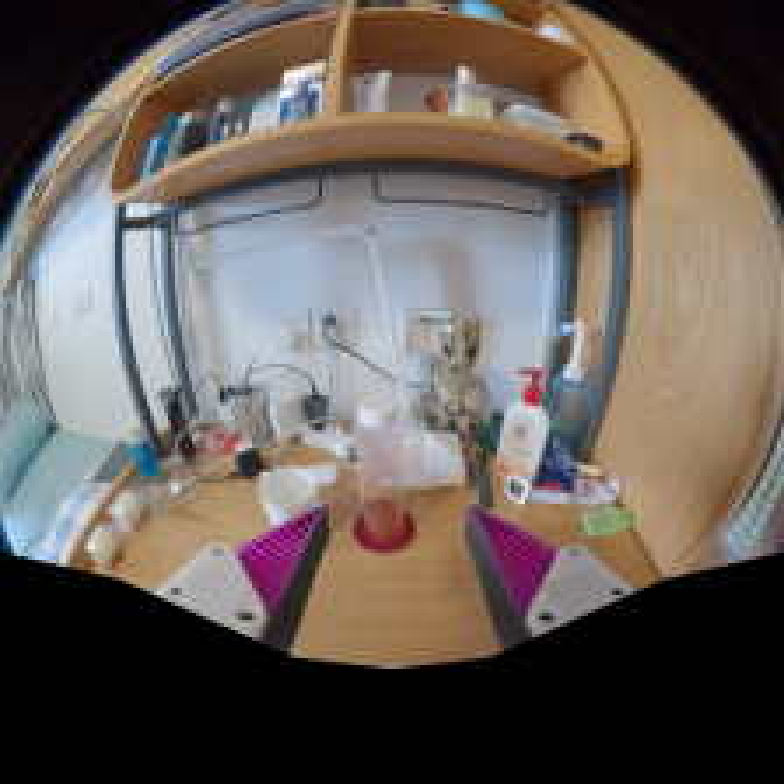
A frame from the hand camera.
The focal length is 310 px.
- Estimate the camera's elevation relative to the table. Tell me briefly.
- It's 34.2 cm up.
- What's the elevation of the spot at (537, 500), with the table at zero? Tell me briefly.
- Its height is 0.0 cm.
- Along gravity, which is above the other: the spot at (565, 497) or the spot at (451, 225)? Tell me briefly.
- The spot at (451, 225) is higher.
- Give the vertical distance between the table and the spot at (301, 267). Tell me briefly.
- It's 32.2 cm up.
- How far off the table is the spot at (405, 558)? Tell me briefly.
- It's 0.0 cm up.
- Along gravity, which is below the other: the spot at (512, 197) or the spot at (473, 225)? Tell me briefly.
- It's the spot at (473, 225).
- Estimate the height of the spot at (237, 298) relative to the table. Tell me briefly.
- Its height is 27.5 cm.
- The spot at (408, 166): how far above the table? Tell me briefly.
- Its height is 48.1 cm.
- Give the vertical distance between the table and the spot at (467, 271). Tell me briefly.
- It's 30.9 cm up.
